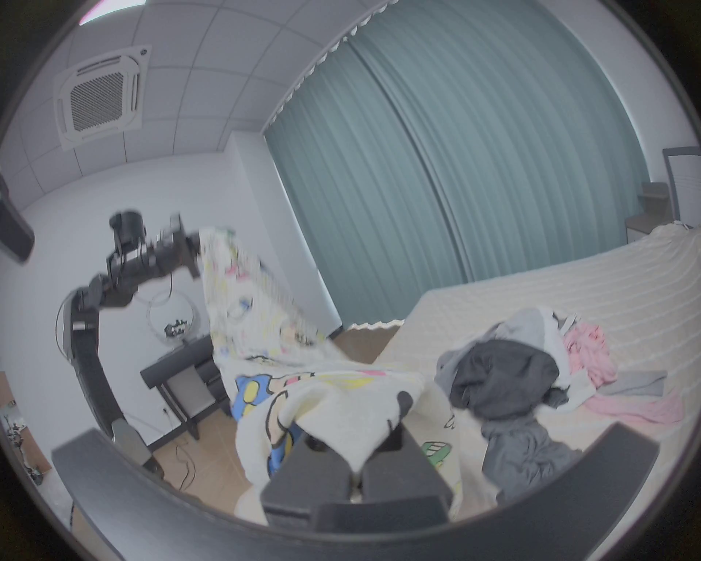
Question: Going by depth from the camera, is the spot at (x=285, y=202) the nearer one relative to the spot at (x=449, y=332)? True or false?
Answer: False.

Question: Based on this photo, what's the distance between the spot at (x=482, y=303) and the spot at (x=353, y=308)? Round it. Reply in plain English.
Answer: That's roughly 1.6 meters.

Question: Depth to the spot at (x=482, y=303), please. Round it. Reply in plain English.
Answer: 0.8 meters or so.

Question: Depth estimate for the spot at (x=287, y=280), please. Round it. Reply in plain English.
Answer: Roughly 2.0 meters from the viewpoint.

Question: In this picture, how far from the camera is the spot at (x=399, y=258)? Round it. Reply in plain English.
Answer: 1.6 meters.

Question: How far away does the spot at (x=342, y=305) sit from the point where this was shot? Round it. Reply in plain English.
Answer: The depth is 2.3 meters.

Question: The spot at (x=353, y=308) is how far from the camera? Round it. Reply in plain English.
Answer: About 2.2 meters from the camera.

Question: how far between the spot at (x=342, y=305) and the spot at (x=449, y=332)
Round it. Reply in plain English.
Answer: I get 1.7 meters.

